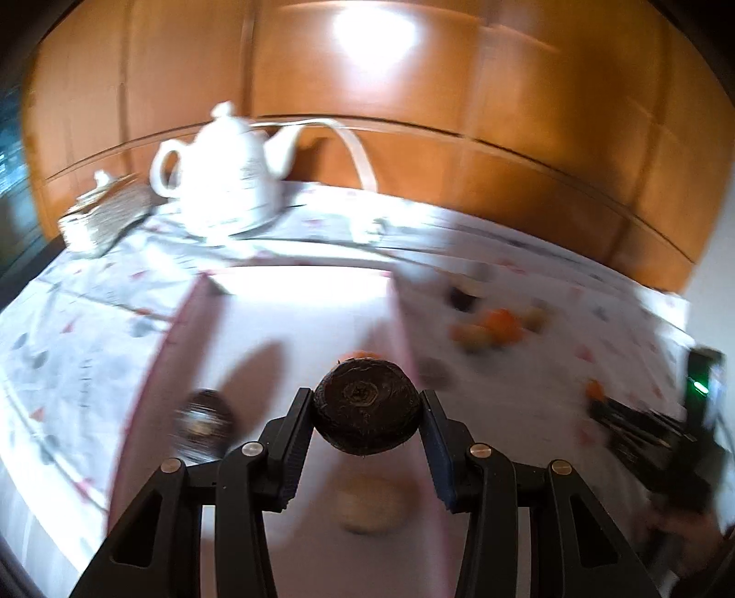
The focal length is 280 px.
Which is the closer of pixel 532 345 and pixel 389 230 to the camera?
pixel 532 345

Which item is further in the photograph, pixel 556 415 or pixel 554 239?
pixel 554 239

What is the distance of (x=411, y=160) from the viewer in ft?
1.341

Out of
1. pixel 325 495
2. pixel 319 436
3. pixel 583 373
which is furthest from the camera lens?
pixel 583 373

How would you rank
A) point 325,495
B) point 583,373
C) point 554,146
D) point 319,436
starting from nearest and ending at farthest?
point 325,495 → point 319,436 → point 583,373 → point 554,146

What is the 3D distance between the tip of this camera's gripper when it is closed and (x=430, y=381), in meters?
0.102

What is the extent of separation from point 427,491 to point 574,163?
538 mm

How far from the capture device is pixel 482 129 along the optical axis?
34.8 cm

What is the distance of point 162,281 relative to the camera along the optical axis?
276mm

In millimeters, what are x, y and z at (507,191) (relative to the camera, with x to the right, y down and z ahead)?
(247, -224, 409)

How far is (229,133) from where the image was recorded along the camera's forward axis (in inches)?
10.90

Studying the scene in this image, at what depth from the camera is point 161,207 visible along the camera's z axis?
1.404 ft

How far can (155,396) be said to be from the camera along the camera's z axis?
15.9cm

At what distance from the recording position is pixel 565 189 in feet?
1.228

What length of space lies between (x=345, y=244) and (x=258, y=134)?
0.203 metres

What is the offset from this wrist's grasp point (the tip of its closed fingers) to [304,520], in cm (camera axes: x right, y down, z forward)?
(-3.5, 8.0, 0.1)

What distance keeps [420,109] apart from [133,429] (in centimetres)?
51.4

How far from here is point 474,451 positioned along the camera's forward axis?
0.073 metres

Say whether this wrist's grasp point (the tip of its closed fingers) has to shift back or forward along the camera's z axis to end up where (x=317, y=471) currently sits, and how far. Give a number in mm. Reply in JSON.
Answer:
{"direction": "forward", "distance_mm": 25}

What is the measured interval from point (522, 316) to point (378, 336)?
0.190 metres

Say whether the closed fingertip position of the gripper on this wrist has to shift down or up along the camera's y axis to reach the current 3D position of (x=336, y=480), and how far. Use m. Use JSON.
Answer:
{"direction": "down", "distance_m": 0.063}

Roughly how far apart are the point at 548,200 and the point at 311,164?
1.405 ft

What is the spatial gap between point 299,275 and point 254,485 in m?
0.219

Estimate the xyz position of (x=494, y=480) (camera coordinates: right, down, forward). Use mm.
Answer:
(34, 42, 60)

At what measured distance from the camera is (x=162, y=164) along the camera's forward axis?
0.970 feet

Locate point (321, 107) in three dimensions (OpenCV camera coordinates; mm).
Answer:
(-71, -348, 362)
